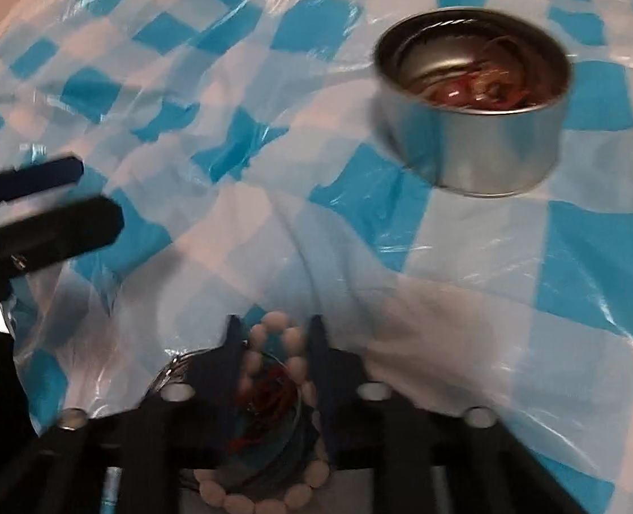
| the spot at (517, 29) depth value | 13.3 cm |
| nearer the camera, the spot at (436, 170) or the spot at (520, 293) | The spot at (520, 293) |
| nearest pick (the spot at (296, 277), the spot at (509, 330)) | The spot at (509, 330) |
| sensor-to-spot at (493, 348) distance | 11.1 cm |
| distance from camera to the spot at (47, 279) | 19.6 cm |
| range the spot at (436, 170) to the spot at (47, 279) | 25.8 cm |
| spatial distance the spot at (509, 330) to the spot at (517, 29) | 15.2 cm |
